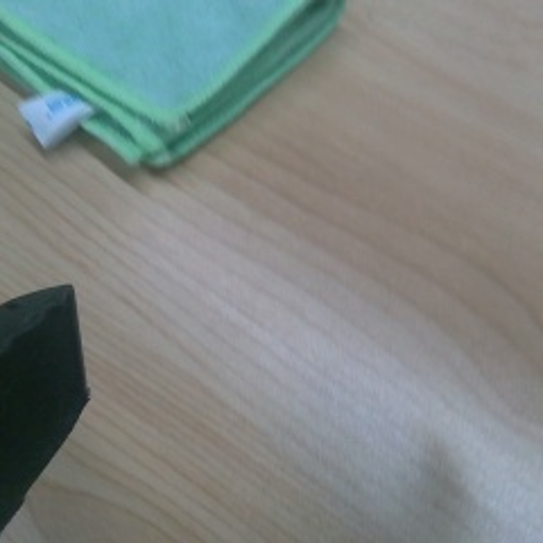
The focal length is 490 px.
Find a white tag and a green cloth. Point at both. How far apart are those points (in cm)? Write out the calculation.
White tag: at (55, 111), depth ≈ 18.9 cm
Green cloth: at (168, 62), depth ≈ 19.2 cm
Offset across the image ≈ 4.8 cm
Depth offset = 19.2 - 18.9 = 0.3 cm
Distance = sqrt(offset across the image^2 + depth offset^2) = sqrt(4.8^2 + 0.3^2) = 4.8 cm
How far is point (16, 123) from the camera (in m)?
0.206
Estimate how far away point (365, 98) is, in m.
0.206
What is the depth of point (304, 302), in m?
0.160
